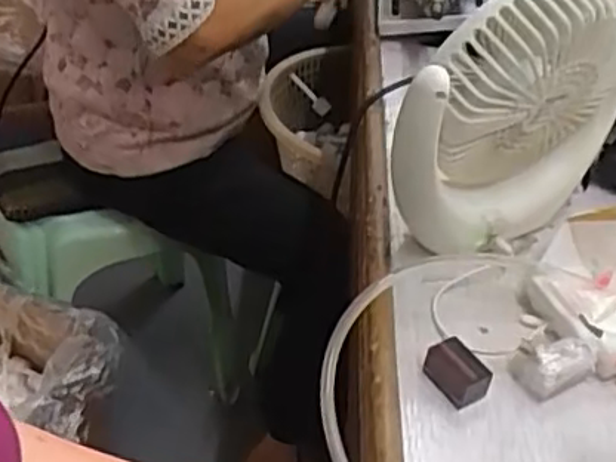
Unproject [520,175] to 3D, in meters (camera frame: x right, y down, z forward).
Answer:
(0.165, -0.043, 0.651)

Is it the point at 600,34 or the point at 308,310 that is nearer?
the point at 600,34

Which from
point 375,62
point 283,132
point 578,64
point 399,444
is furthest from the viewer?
point 283,132

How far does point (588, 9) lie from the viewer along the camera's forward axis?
0.548m

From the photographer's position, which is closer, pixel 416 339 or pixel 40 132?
pixel 416 339

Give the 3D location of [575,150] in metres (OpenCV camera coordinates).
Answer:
(0.210, -0.063, 0.658)

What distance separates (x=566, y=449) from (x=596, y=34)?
270 millimetres

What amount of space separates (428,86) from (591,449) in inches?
9.80

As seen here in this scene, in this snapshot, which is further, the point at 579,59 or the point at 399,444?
the point at 579,59

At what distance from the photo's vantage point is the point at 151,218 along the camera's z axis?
105.0 cm

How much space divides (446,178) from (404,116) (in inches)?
3.01

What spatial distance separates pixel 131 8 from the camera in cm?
80.2

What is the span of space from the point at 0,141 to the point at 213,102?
389 mm

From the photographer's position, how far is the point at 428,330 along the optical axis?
0.585 m

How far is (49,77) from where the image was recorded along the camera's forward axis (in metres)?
1.012

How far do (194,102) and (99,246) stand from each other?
0.254 meters

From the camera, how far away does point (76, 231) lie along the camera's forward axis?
1087 millimetres

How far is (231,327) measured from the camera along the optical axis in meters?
1.436

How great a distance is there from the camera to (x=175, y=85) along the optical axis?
94.9cm

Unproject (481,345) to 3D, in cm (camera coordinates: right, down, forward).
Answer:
(12.2, 8.0, 58.5)

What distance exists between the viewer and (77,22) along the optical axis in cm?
92.6

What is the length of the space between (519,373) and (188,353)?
3.264ft

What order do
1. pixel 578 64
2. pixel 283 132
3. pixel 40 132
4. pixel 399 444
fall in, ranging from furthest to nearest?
pixel 40 132
pixel 283 132
pixel 578 64
pixel 399 444
